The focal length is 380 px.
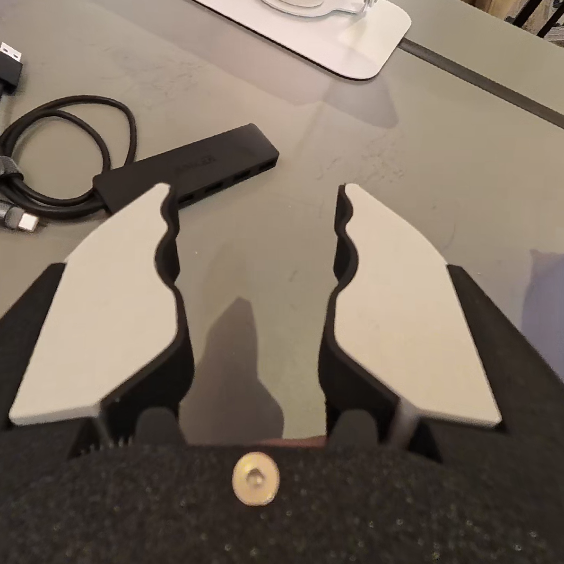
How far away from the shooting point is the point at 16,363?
0.07 meters

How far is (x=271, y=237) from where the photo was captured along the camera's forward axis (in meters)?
0.21

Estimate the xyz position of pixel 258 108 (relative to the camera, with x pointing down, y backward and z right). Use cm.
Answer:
(-12.8, -25.8, -1.7)

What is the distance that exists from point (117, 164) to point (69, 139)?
3.4cm

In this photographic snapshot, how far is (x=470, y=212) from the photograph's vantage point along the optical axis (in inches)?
10.36

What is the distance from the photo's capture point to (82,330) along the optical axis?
0.245 ft

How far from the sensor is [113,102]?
22.2cm

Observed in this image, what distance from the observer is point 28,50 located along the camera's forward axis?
0.23 meters

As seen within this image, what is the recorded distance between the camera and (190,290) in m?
0.19

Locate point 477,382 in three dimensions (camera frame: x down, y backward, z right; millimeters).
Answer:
(16, -71, 33)

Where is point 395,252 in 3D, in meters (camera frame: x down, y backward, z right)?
(-0.009, -0.096, 0.028)

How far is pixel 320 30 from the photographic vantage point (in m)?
0.32

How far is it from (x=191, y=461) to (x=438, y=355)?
1.82 inches

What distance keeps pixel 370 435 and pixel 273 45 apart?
32.6 cm

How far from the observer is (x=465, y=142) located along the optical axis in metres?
0.30

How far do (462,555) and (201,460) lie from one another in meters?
0.03
